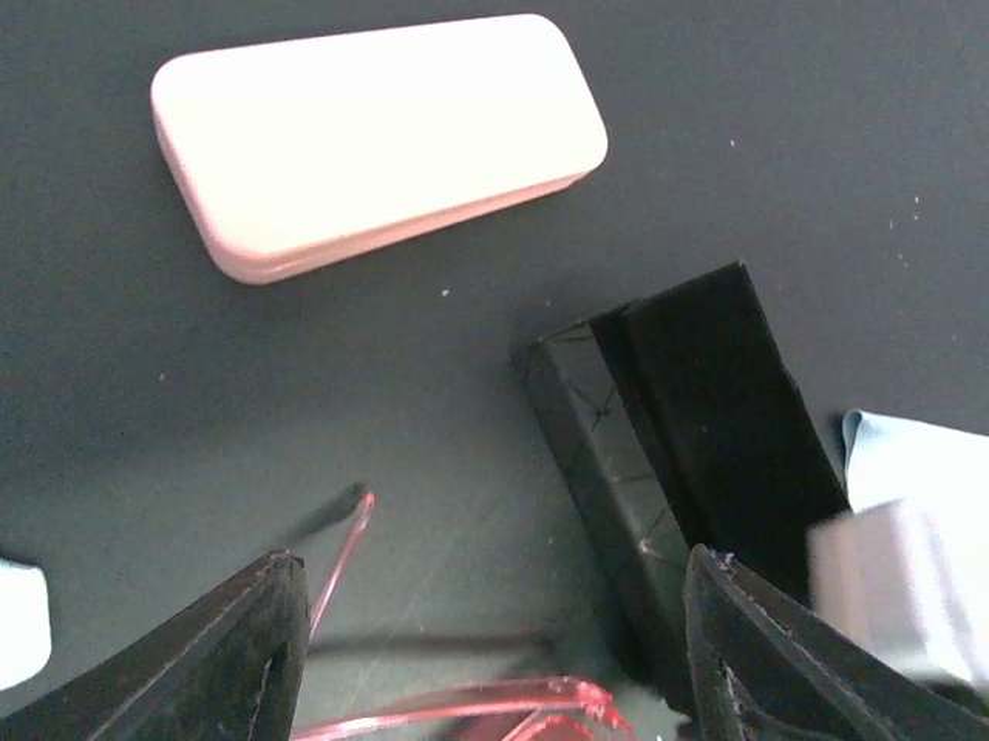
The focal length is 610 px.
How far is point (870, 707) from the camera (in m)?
0.052
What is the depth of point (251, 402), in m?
0.203
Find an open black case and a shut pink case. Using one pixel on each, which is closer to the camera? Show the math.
Open black case: pixel (680, 463), depth: about 24.2 cm
Shut pink case: pixel (379, 139), depth: about 20.6 cm
Compare the depths: 20.6 < 24.2
Closer to the camera: shut pink case
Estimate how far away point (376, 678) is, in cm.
20.5
